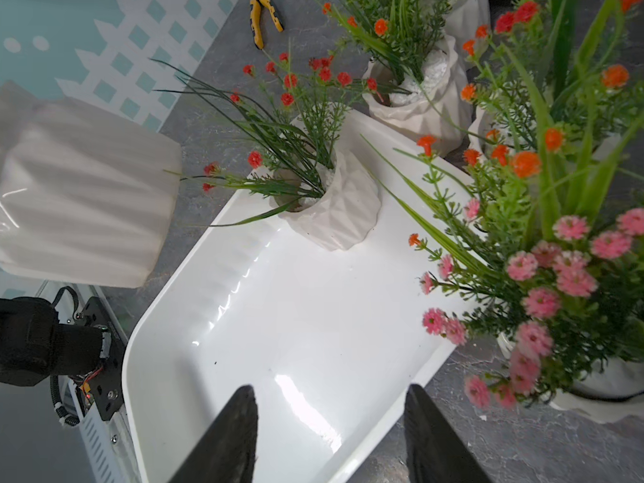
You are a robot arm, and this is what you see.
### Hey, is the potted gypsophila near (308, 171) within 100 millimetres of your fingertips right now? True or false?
False.

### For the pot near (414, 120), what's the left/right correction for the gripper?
67 millimetres to the right.

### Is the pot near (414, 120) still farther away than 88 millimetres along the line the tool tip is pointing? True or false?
True.

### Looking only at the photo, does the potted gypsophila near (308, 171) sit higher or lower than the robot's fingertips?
Higher.

